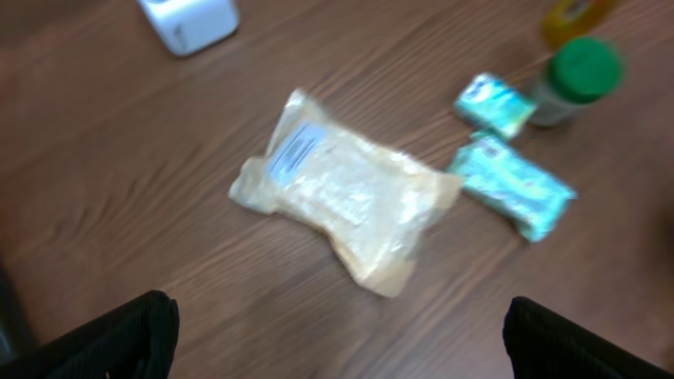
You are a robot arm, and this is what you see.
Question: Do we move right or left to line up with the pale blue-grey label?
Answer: Left

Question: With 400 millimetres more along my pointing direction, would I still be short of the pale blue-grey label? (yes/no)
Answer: No

